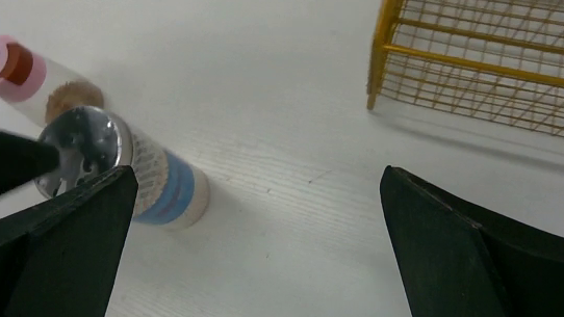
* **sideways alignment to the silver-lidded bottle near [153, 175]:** Left by 6.4 centimetres.
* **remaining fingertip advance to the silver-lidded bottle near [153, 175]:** 5.7 centimetres.
